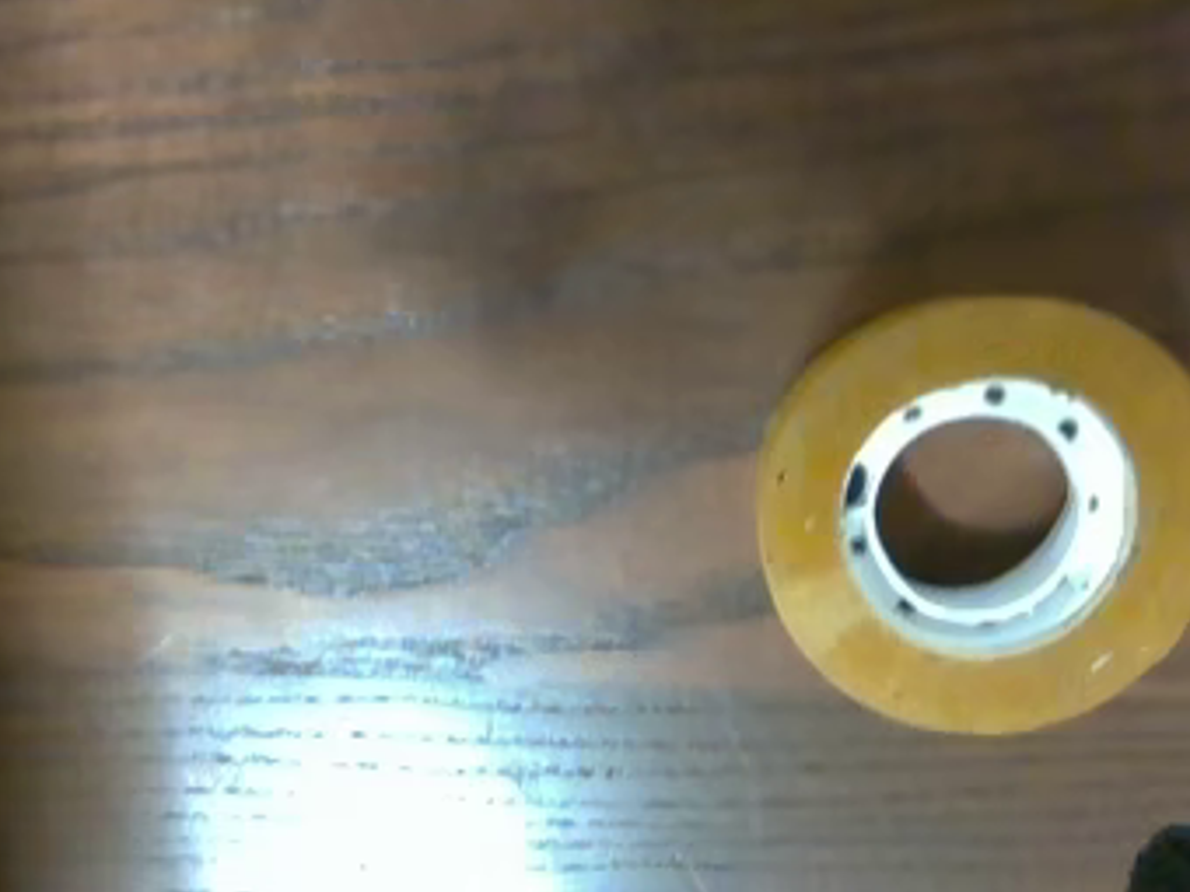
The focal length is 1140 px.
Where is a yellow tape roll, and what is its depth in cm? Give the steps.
Pixel: (988, 659)
Opposite edges: (992, 299), (992, 732)
Apparent span = 732 − 299 = 433 px
Actual span ≈ 5.4 cm
Depth = focal length × actual span ÷ apparent span = 1140 × 5.4 ÷ 433 = 14.2 cm
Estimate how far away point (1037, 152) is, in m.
0.148
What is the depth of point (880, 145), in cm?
15.1
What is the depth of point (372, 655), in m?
0.178
